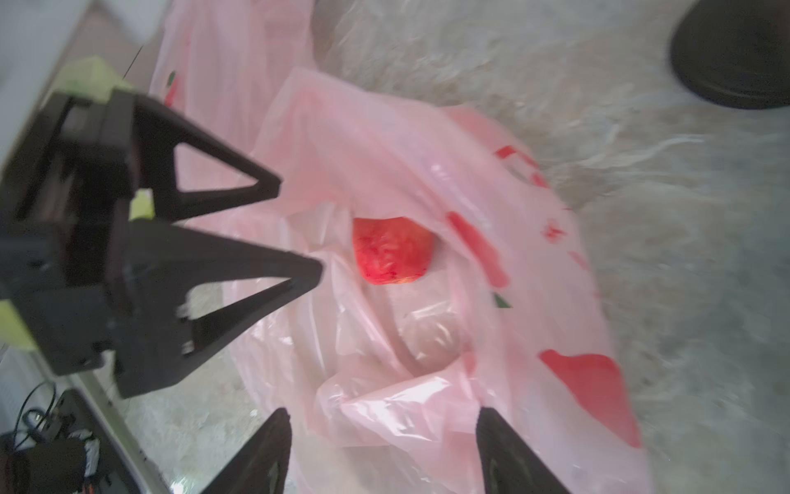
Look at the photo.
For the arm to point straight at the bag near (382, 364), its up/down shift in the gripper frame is 12 cm down.
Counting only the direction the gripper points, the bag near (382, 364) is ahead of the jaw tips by 14 cm.
